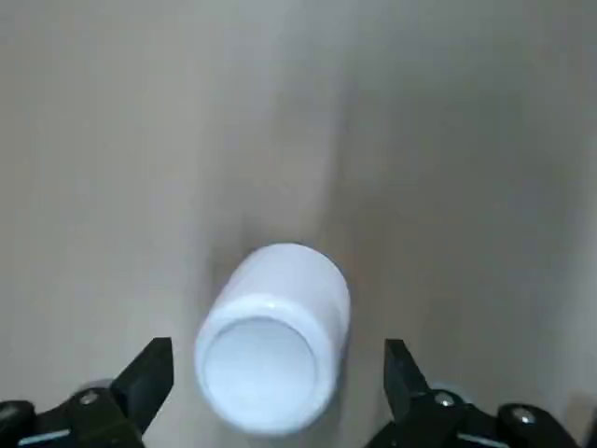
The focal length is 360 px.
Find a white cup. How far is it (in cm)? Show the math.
Pixel: (270, 343)
Opposite edges: (203, 323), (343, 354)
Span in pixels = sqrt((343 - 203)**2 + (354 - 323)**2) = 143 px
Actual span ~ 5.7 cm
Depth = focal length * actual span / span in pixels = 360 * 5.7 / 143 = 14.3 cm
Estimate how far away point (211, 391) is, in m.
0.138
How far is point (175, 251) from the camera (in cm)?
22.6
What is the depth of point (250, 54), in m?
0.212
